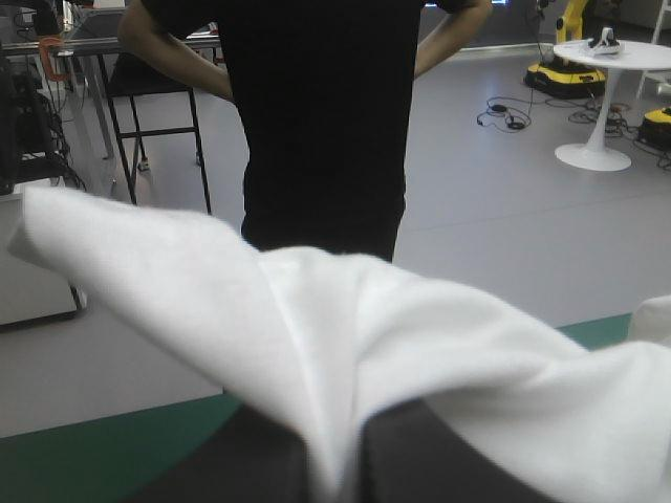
closer to viewer pixel <112, 160> vs pixel <529, 283>	pixel <529, 283>
more distant of pixel <375, 245> / pixel <439, 261>	pixel <439, 261>
distance to pixel <553, 127> minus distance to pixel <257, 406>	3.8 m
